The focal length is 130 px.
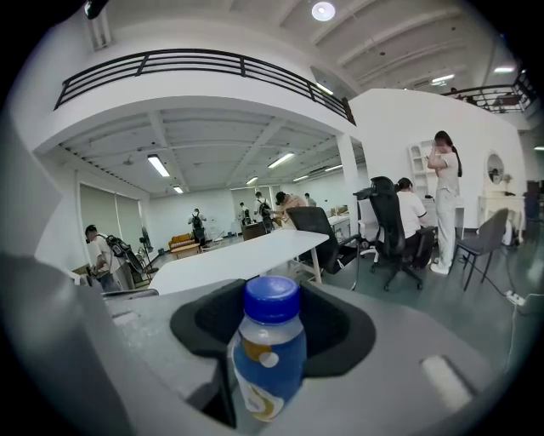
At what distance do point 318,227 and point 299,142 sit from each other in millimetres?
3214

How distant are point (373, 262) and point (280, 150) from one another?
3584mm

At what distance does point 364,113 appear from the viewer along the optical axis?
2.49m

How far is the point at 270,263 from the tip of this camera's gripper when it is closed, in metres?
0.59

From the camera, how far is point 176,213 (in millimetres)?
4935

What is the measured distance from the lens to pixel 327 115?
211.3cm

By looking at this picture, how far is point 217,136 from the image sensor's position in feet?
7.55

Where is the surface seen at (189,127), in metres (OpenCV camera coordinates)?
(-1.435, -1.541, 1.746)

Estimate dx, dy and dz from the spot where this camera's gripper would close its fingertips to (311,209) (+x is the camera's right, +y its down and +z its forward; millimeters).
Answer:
(305, -105, 851)

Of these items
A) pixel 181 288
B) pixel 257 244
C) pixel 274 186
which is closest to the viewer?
pixel 181 288

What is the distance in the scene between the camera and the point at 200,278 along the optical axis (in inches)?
23.38

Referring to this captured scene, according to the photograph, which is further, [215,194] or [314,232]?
[215,194]

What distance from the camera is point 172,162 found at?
8.345 feet

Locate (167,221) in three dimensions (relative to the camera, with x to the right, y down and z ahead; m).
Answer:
(-4.660, 0.262, 4.747)

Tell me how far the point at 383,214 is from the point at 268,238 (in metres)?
1.22

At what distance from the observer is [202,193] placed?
17.637 ft

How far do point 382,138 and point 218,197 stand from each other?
20.532 feet

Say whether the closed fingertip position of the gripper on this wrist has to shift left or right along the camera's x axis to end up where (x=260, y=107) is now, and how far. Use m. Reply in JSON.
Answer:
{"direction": "left", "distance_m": 0.158}

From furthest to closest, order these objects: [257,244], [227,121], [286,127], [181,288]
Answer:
[286,127] → [227,121] → [257,244] → [181,288]

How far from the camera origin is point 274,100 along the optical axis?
1.49 m

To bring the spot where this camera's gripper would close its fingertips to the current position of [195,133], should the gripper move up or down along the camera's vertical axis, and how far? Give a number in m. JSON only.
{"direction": "up", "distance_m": 1.615}

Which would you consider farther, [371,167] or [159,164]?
[371,167]

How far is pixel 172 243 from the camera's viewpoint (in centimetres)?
477.6

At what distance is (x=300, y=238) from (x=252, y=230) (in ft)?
11.73

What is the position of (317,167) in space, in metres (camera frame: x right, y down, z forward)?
(1.845, -1.992, 4.933)

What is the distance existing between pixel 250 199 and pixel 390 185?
5.25m

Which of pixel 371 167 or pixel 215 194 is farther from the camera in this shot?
pixel 215 194
